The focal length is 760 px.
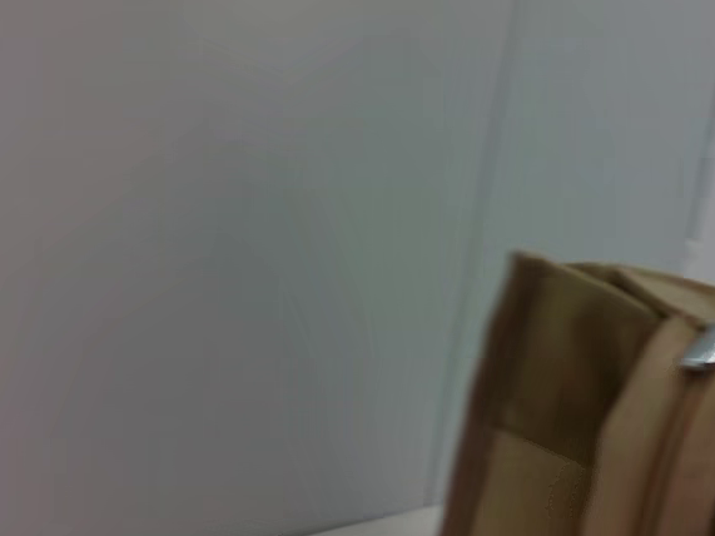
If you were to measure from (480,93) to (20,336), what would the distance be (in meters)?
0.362

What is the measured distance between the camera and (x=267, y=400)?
504mm

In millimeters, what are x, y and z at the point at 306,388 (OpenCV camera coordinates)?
(-35, 83, 523)

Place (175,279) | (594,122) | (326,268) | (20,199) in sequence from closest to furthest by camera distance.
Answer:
(20,199) < (175,279) < (326,268) < (594,122)

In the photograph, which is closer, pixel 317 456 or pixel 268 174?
pixel 268 174

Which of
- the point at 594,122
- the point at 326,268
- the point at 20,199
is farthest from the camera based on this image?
the point at 594,122

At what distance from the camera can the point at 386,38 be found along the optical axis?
1.671ft

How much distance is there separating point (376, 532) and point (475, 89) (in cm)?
34.6

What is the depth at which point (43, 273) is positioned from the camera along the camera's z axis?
0.396 m

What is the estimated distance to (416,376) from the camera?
0.590 m

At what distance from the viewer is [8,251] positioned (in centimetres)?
38.4

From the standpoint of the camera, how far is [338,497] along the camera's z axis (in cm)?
56.3

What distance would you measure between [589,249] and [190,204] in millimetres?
408

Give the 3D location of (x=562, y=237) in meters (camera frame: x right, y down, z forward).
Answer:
(0.181, -0.027, 0.676)

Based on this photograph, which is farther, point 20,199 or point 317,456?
point 317,456

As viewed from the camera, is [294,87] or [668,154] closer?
[294,87]

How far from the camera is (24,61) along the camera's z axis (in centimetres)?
37.3

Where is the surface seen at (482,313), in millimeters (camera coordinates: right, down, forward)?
(103, 38, 627)

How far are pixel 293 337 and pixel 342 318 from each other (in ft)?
0.136

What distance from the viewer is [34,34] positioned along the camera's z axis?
374 millimetres

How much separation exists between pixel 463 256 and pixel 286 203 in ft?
0.577

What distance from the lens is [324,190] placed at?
0.500m
